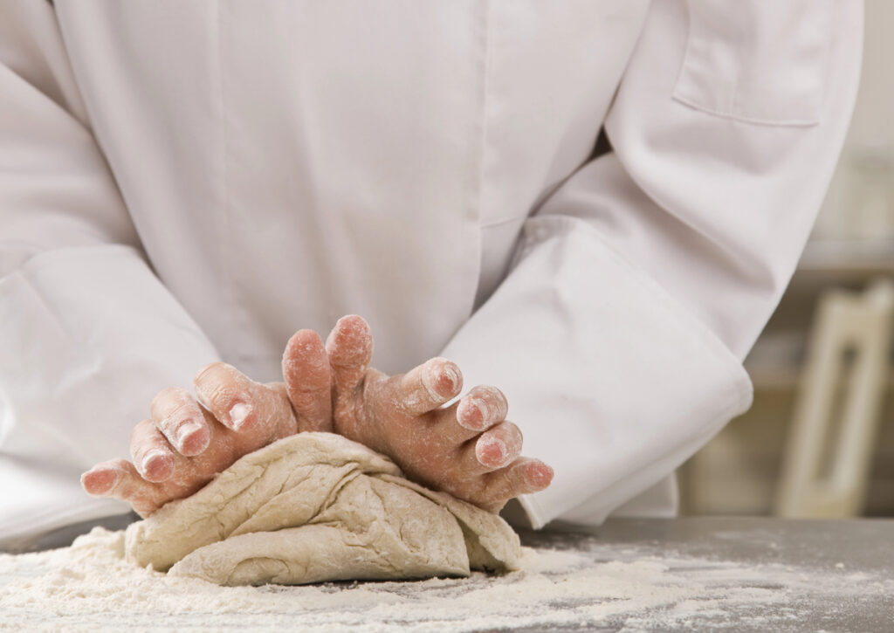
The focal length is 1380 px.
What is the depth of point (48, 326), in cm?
101.1
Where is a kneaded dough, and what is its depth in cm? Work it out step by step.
Location: (319, 521)
Edges: (127, 526), (514, 532)
Size in the image = √((514 − 127)² + (532 − 526)²) = 387 px
Real size ≈ 25.0 cm
Distance = focal length × real size / size in the image = 1380 × 25.0 / 387 = 89.1 cm
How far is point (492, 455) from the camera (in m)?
0.84
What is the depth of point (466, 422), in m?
0.84
